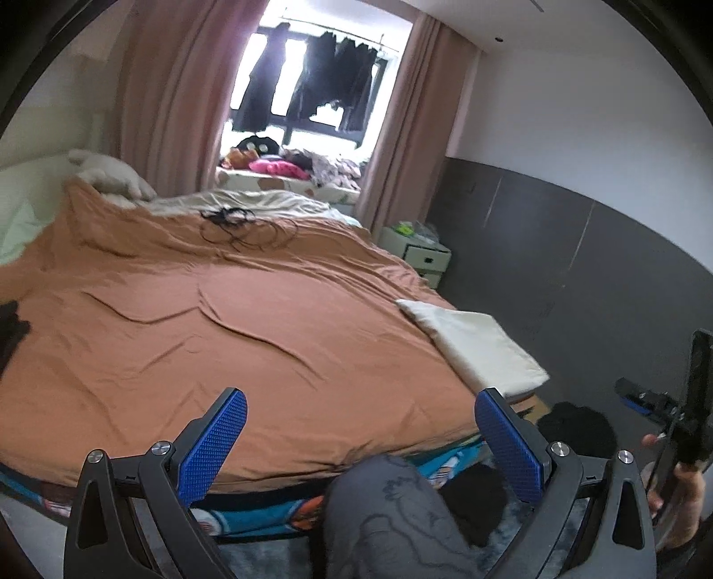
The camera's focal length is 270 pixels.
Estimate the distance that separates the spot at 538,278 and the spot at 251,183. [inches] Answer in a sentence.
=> The estimated distance from the spot at 251,183 to the spot at 538,278 is 77.2 inches.
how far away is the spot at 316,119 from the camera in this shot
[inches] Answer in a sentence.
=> The spot at 316,119 sits 88.9 inches from the camera.
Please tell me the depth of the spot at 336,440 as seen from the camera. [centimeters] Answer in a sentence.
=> From the lens, the spot at 336,440 is about 37.7 centimeters away.
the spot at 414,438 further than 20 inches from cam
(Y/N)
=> N
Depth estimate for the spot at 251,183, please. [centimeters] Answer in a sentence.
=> The camera sees the spot at 251,183 at a depth of 166.6 centimeters.
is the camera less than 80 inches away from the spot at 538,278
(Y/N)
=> Y
